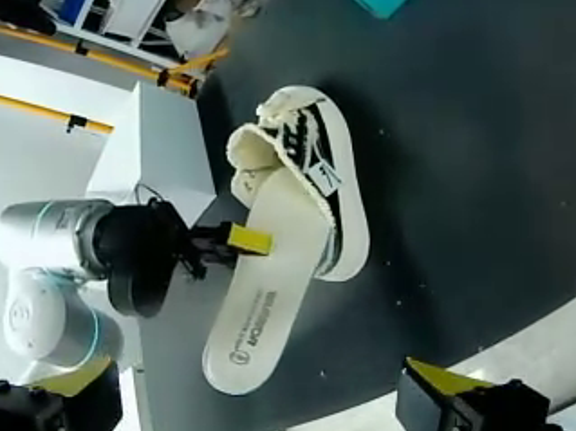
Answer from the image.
Q: Estimate the insole's real width, not how big it looks in the image. (Unit: cm) A rough figure will do. Number only.
A: 7
Q: the depth at the insole (cm)? A rough figure will do. Number only.
A: 32
